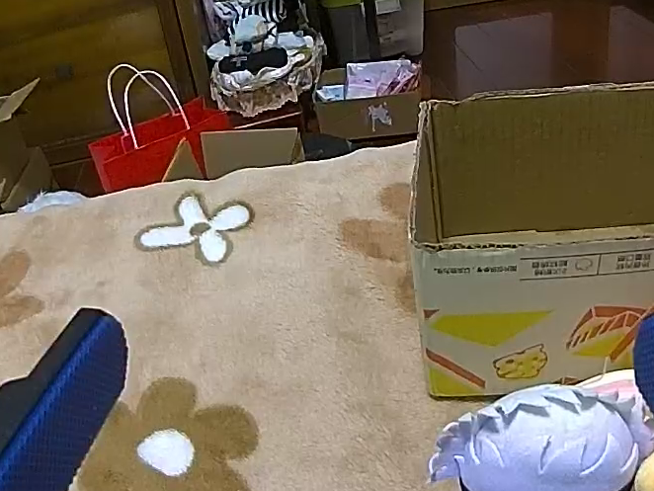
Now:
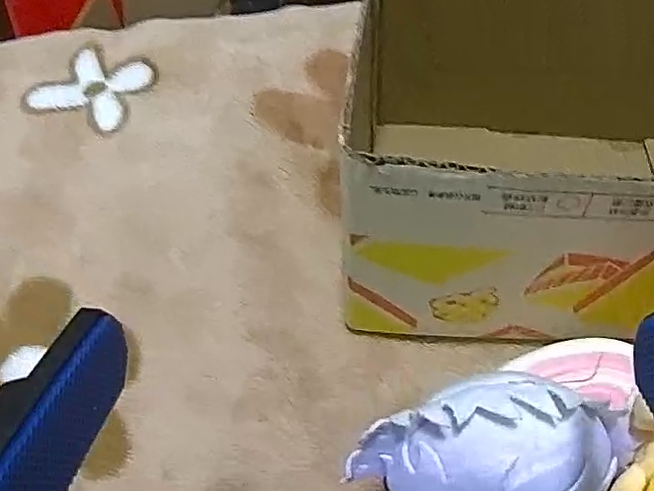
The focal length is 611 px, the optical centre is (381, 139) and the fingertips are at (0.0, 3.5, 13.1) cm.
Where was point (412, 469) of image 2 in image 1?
[477, 460]
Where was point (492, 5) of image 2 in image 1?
[518, 129]
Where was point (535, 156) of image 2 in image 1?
[565, 236]
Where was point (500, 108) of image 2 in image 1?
[542, 207]
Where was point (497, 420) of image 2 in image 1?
[534, 412]
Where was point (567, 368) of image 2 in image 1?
[605, 395]
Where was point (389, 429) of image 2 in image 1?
[458, 430]
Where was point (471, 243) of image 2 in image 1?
[517, 308]
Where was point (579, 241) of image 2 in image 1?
[601, 295]
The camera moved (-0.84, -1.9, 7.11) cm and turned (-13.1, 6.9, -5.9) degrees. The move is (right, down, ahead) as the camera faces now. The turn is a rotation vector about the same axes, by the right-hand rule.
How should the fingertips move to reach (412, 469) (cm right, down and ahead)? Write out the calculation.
Same point in image 1: (477, 460)
Lens distortion: significant, but it mostly cancels in the depth
With the camera's turn undone = (477, 460) rotated by (13.1, -6.9, 5.9) degrees = (374, 300)
Disparity in y = 300 − 469 = -169 px
Pixels from centre = 300 − 139 = 161 px
Depth = (focal length × move down − pixels from centre × move ahead) / disparity = (611 × (-1.9) − 161 × 7.11) / (-169) = (-1160.9 − 1144.71) / (-169) = -2305.61 / (-169) = 13.6 cm
Right of the camera ≈ 0.8 cm
Down from the camera ≈ 8.2 cm
From the fingertips = (right, down, depth) − fingertips = (0.8, 8.2, 13.6) − (0.0, 3.5, 13.1) = (0.8, 4.7, 0.5) cm
Would the fingertips close on that exact spot? no
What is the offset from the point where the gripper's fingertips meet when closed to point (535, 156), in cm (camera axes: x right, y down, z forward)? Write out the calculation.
Same point in image 1: (565, 236)
Lens distortion: too large to triangulate
Depth by eye ≈ 34.5 cm
Right of the camera ≈ 8.9 cm
Down from the camera ≈ 1.0 cm
From the fingertips = (right, down, depth) − fingertips = (8.9, 1.0, 34.5) − (0.0, 3.5, 13.1) = (8.9, -2.5, 21.4) cm
Would the fingertips close on that exact spot? no
